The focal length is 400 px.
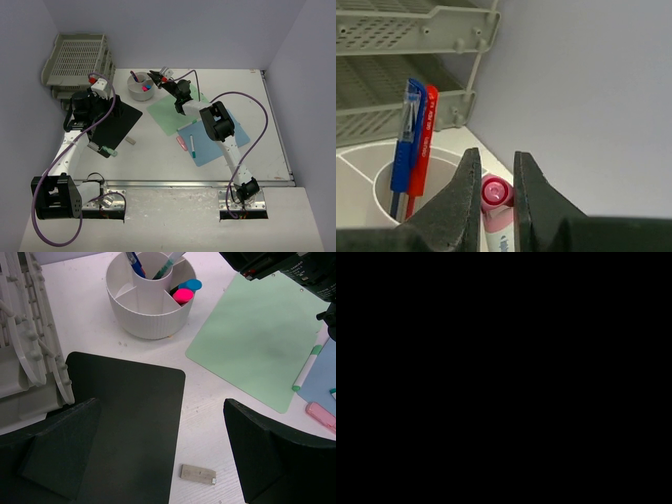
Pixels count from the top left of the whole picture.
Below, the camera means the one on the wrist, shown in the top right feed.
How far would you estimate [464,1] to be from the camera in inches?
18.71

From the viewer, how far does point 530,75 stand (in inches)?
16.75

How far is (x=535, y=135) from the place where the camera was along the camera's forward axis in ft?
1.413

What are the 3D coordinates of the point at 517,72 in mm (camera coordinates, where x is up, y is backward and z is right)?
(59, -437, 15)

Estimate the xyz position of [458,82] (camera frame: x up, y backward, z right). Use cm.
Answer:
(5.5, -50.5, -5.7)

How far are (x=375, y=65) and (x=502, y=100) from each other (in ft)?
0.692

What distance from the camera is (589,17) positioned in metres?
0.365

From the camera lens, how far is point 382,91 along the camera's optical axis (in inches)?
20.02

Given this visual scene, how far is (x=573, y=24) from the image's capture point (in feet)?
1.237

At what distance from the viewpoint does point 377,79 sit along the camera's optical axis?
1.735 ft

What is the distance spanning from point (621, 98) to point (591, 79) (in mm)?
35

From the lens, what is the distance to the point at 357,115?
39.5cm

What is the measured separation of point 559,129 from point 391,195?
8.35 inches

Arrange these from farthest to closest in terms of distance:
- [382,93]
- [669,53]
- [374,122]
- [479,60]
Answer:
[382,93] → [479,60] → [374,122] → [669,53]

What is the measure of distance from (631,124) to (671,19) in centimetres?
9.3

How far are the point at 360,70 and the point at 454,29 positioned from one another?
19.1cm

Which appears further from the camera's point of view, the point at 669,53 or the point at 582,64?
the point at 582,64

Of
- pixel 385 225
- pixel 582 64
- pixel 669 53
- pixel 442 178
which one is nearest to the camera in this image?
pixel 385 225

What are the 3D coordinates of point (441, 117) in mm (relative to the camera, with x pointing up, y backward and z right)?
(11, -477, -73)

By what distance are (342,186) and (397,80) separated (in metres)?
0.301

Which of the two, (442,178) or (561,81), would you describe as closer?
(442,178)

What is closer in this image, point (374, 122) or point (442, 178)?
point (442, 178)

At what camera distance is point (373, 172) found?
0.926 feet
